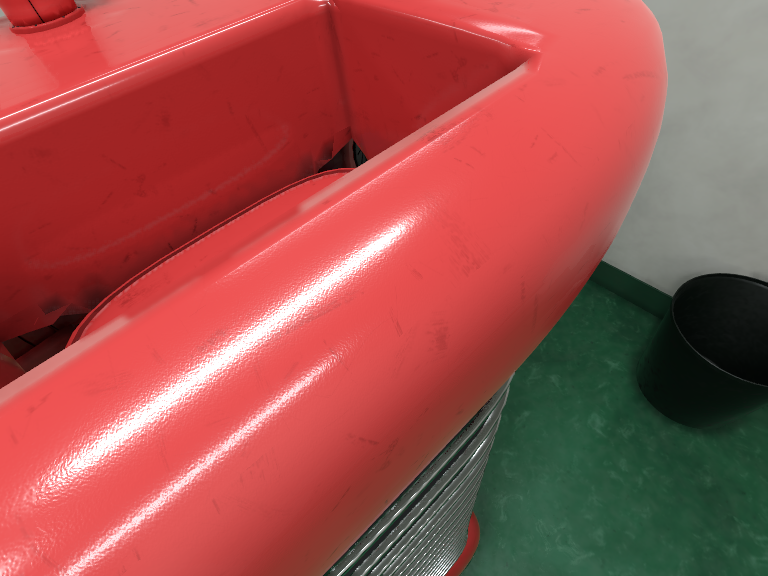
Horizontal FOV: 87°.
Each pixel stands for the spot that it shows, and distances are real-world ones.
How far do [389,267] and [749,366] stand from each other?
1.91m

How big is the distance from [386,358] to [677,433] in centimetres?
178.4

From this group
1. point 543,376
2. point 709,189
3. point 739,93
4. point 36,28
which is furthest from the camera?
point 543,376

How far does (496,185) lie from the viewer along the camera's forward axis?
0.13 meters

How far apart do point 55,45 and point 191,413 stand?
251 millimetres

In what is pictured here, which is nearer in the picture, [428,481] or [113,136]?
[113,136]

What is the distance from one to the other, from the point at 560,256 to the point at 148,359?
0.414ft

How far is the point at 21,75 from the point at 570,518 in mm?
1622

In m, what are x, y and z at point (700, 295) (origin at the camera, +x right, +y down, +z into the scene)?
(1.113, 0.026, 1.430)

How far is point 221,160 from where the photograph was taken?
0.25 meters

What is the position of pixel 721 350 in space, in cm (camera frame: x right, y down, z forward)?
(128.6, 23.8, 155.1)

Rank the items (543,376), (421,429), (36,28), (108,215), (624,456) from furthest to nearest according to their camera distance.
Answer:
1. (543,376)
2. (624,456)
3. (36,28)
4. (108,215)
5. (421,429)

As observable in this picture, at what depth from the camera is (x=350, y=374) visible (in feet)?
0.33

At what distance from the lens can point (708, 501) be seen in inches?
51.92

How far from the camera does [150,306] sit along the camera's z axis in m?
0.10

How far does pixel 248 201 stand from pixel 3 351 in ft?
0.51

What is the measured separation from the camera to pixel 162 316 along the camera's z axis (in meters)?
0.10

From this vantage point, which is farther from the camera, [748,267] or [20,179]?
[748,267]

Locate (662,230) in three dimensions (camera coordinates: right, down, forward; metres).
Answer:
(1.039, -0.215, 1.518)

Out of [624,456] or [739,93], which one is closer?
[739,93]

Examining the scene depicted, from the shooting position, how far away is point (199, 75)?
21.4cm

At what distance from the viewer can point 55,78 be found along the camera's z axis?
0.632 ft

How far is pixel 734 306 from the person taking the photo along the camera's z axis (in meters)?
1.43
